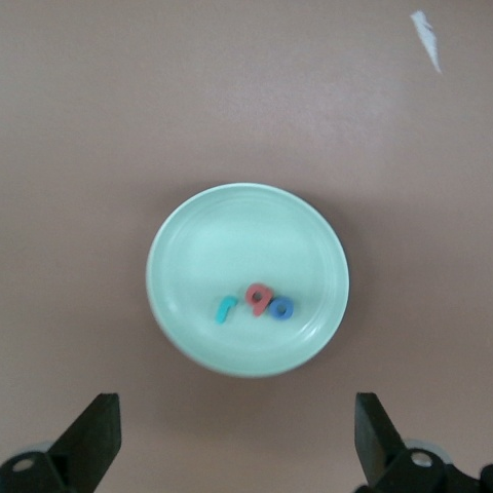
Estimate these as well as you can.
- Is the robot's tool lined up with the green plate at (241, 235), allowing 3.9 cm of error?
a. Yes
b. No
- b
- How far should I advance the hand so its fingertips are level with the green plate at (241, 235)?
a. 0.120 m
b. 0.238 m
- b
